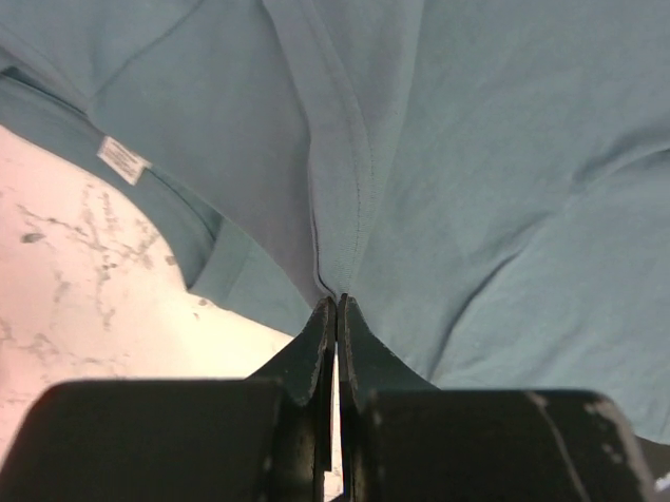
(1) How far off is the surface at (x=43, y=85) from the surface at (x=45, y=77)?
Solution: 0.8 centimetres.
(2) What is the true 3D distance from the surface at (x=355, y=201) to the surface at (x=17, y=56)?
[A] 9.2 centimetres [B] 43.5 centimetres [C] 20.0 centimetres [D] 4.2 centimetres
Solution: [C]
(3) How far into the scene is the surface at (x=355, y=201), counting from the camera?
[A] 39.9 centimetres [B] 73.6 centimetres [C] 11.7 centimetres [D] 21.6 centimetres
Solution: [D]
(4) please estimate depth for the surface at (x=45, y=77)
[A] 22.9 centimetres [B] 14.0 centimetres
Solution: [A]
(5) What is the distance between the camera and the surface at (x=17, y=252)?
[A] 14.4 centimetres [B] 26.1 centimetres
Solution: [B]
